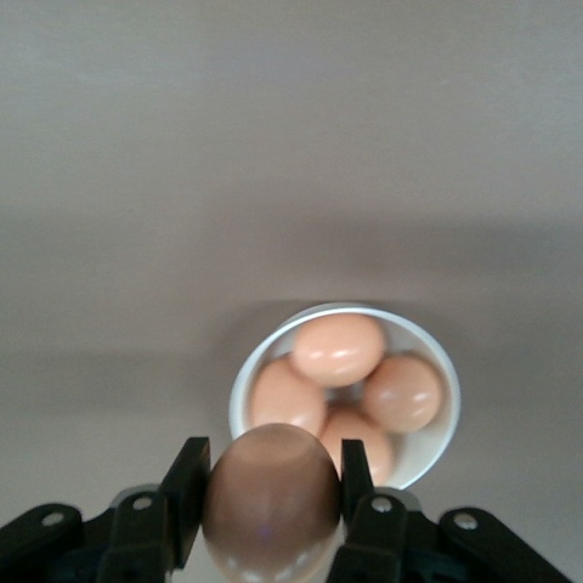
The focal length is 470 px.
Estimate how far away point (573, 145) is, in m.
0.257
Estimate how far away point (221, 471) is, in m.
0.147
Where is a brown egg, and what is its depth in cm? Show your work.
Pixel: (273, 499)
Edges: (206, 541), (329, 456)
Apparent span = sqrt((329 - 206)**2 + (541 - 456)**2) = 150 px
True span ~ 4.5 cm
Distance = focal length * true span / apparent span = 470 * 4.5 / 150 = 14.1 cm
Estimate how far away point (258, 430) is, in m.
0.157
